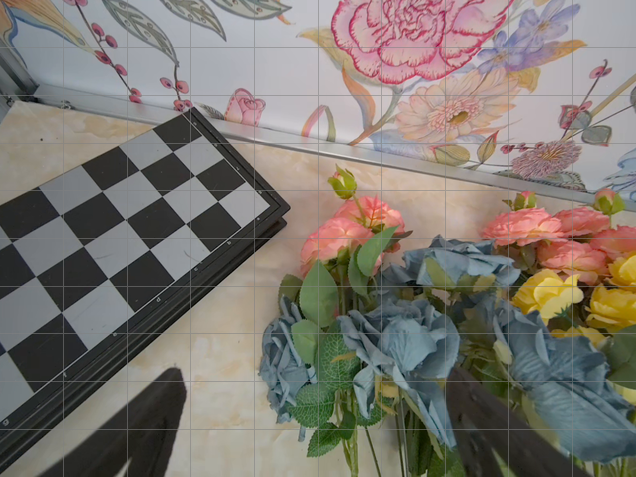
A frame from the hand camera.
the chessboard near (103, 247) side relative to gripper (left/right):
left
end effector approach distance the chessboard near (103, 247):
13.3 centimeters
